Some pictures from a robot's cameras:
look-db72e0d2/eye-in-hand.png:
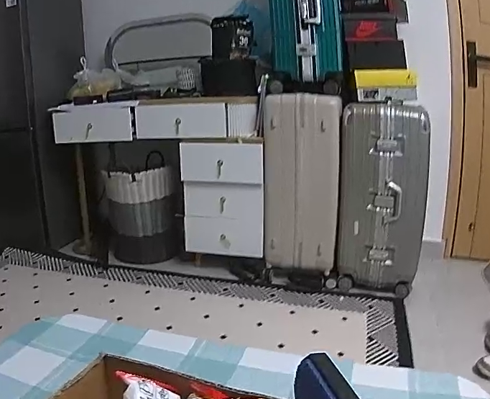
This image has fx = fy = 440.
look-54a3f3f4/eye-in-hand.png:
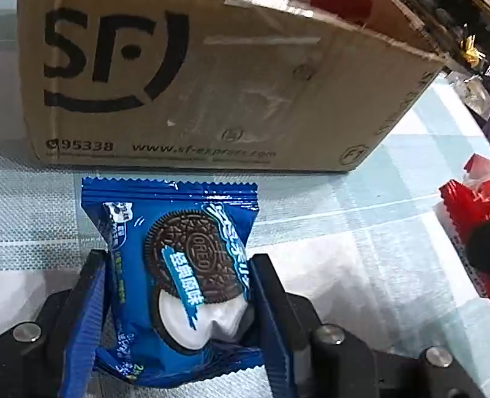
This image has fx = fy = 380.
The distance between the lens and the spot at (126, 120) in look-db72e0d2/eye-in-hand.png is 2.1 m.
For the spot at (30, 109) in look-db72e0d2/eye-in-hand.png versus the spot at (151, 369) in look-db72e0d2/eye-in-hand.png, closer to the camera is the spot at (151, 369) in look-db72e0d2/eye-in-hand.png.
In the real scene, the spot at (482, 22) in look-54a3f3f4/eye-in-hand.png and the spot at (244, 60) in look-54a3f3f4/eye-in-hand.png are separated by 1.9 m, point to point.
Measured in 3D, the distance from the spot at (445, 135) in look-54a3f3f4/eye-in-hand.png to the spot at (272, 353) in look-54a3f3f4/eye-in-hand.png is 0.4 m.
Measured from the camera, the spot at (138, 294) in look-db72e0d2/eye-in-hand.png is 1.9 m away.
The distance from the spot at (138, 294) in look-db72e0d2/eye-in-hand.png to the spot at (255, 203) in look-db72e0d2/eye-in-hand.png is 0.7 m.
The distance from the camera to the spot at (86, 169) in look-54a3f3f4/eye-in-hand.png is 0.2 m.
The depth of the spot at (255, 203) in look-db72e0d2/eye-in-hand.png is 2.0 m.
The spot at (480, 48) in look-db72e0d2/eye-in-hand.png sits 2.0 m from the camera.
